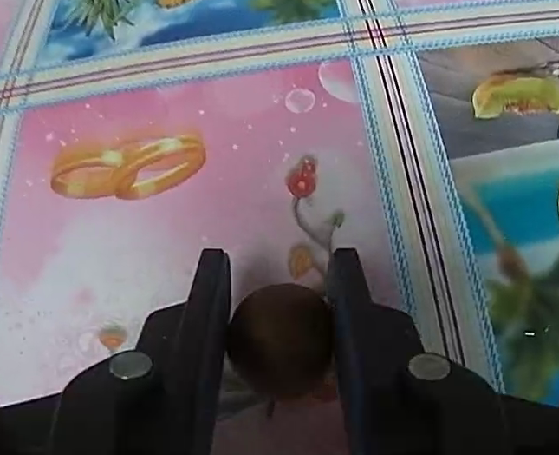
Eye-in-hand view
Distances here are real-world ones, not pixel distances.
Q: how far apart the point at 26,225 and the point at 370,156
A: 11.2 cm
Q: closest to cam between the point at 431,346 and the point at 379,56?
A: the point at 431,346
Q: From the camera's point of view, is the point at 180,260 more than 9 cm away?
A: yes
Q: In this photo, does the point at 525,105 lie less than 30 cm from the point the shot was taken from?
A: yes
Q: Say the depth of the point at 370,156.
A: 15.7 cm
Q: At what distance from the camera does the point at 26,225 appear?
A: 16.1 cm
Q: What's the distance to the point at 12,223 from the camera position?
A: 16.2 cm
